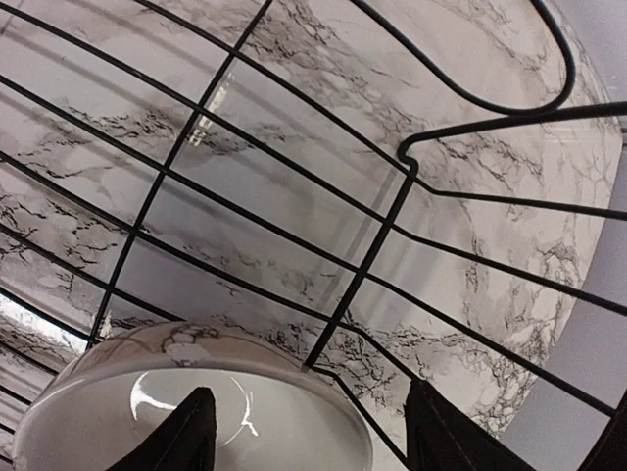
The estimated depth of the spot at [62, 195] from the camera is 124 mm.
The estimated depth of the spot at [498, 159] from the camera is 205 mm.
The estimated depth of the spot at [327, 134] from the camera is 161 mm.
The estimated depth of the spot at [404, 367] from the camera is 209 mm.
The estimated depth of the spot at [580, 201] from the camera is 261 mm.
The estimated depth of the spot at [82, 260] from the camera is 132 mm.
From the spot at [498, 159] to the spot at [580, 201] it is 155 mm.
The spot at [535, 74] appears at a camera distance of 208 mm.
